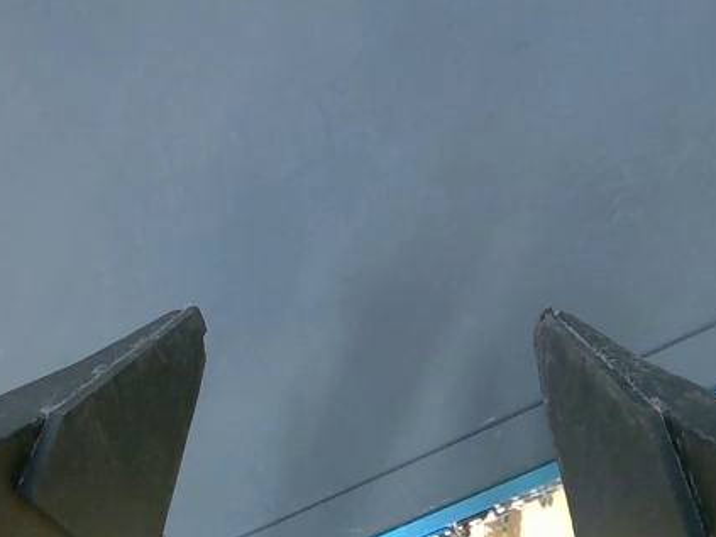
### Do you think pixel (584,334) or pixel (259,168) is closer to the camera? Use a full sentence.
Between pixel (584,334) and pixel (259,168), the one closer to the camera is pixel (584,334).

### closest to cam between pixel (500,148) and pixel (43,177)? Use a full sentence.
When pixel (500,148) and pixel (43,177) are compared by distance to the camera, the closer is pixel (500,148).

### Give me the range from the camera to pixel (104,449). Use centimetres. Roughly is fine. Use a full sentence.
The distance between the camera and pixel (104,449) comes out to 10 centimeters.

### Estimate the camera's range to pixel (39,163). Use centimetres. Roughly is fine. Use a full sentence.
In this image, the depth of pixel (39,163) is roughly 27 centimeters.

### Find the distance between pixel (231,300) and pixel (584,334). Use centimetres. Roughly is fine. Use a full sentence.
The estimated distance from pixel (584,334) to pixel (231,300) is 14 centimeters.

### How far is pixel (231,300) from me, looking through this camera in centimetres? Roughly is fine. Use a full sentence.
The distance from the camera to pixel (231,300) is 23 centimeters.

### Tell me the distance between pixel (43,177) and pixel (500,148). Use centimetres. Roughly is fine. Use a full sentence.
The 3D distance between pixel (43,177) and pixel (500,148) comes to 18 centimeters.

